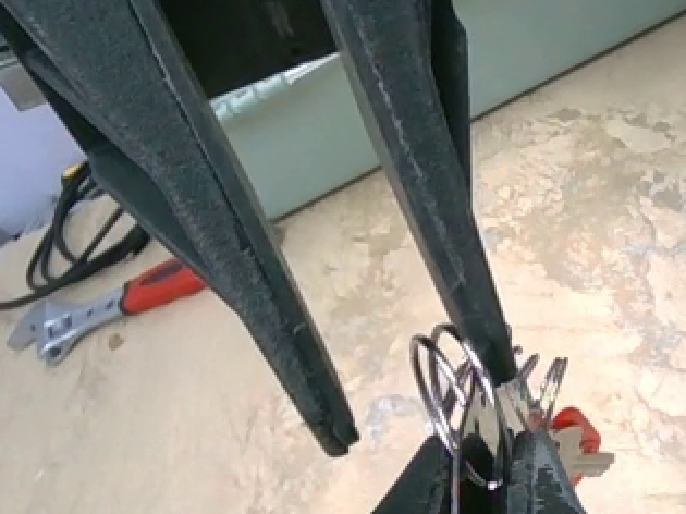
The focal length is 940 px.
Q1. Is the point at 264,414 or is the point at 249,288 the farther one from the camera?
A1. the point at 264,414

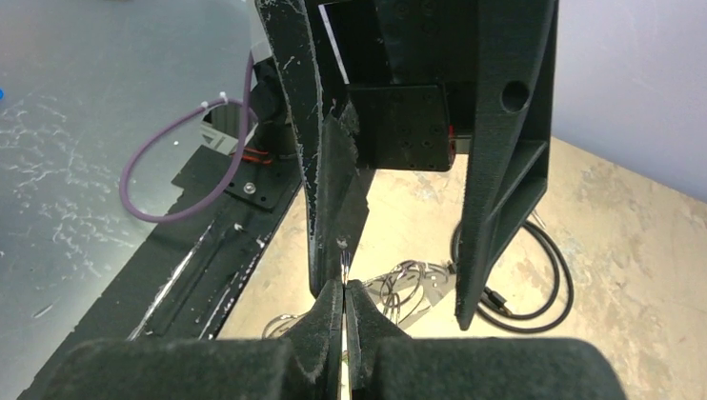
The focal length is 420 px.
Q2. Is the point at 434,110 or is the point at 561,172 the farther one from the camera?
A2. the point at 561,172

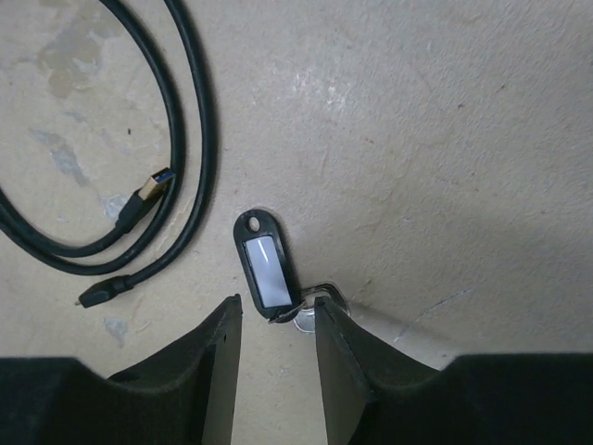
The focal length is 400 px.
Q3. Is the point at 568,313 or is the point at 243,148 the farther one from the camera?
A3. the point at 243,148

